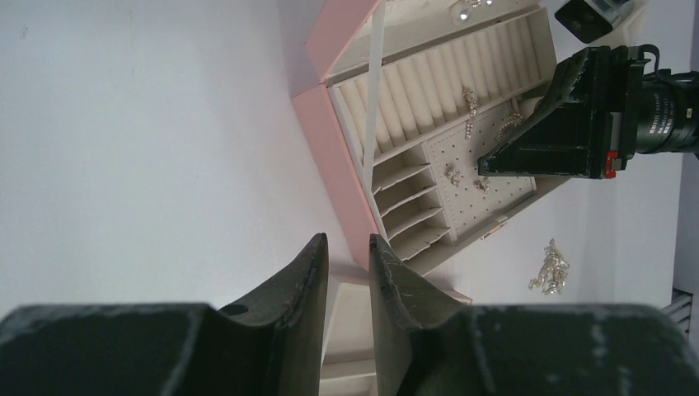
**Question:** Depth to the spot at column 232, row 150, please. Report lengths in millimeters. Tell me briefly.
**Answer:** Roughly 294 mm.

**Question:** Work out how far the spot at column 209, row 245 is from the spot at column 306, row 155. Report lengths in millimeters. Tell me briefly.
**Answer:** Estimated: 113 mm.

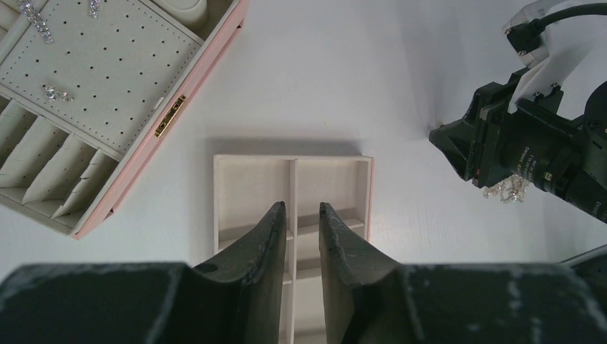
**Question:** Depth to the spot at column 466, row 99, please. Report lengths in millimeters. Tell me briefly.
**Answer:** Roughly 390 mm.

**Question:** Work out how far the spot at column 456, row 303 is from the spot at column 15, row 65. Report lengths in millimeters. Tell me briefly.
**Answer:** Estimated: 289 mm.

